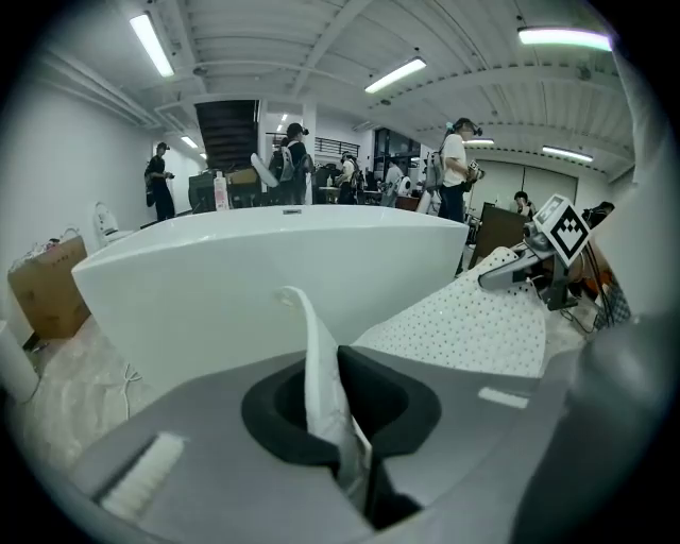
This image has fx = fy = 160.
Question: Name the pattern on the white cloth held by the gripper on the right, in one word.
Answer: Dotted

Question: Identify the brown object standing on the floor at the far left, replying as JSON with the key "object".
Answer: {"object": "cardboard box"}

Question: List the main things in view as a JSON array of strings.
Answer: ["people", "ceiling lights", "white tub", "cardboard box", "white cloth", "gripper", "cube with a black and white marker", "bottle"]

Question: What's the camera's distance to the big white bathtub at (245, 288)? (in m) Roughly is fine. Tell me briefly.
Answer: 0.3 metres, roughly.

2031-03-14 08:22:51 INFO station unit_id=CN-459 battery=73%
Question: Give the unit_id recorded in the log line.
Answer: The unit_id is CN-459.

